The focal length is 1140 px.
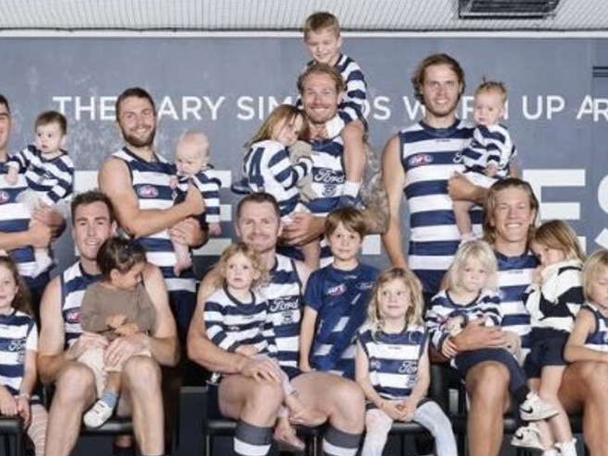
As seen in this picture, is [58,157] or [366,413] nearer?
[366,413]

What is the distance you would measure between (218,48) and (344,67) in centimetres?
223

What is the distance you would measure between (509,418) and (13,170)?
1950 mm

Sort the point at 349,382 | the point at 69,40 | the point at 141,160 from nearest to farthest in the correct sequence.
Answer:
the point at 349,382
the point at 141,160
the point at 69,40

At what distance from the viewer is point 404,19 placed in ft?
21.7

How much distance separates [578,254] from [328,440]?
112cm

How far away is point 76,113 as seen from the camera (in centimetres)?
642

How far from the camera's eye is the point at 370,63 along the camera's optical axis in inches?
258

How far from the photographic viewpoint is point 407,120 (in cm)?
657

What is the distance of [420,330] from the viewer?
3.69 metres

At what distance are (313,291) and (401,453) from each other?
0.99m

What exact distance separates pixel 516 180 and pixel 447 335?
60 centimetres

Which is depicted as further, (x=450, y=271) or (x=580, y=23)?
(x=580, y=23)

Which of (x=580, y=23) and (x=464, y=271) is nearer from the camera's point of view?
(x=464, y=271)

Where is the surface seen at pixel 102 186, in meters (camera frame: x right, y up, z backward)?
(-0.73, 0.15, -4.09)

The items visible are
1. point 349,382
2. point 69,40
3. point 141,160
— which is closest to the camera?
point 349,382

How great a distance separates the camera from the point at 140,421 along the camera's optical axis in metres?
3.50

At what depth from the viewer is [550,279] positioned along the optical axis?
3880 mm

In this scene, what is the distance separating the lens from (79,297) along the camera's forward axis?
3810 millimetres

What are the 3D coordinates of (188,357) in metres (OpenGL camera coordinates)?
(-0.40, -0.45, -3.96)

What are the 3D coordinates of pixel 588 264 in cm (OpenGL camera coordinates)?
(92, -12, -378)

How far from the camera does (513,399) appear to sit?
3672mm

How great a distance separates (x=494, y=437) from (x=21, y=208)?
73.4 inches
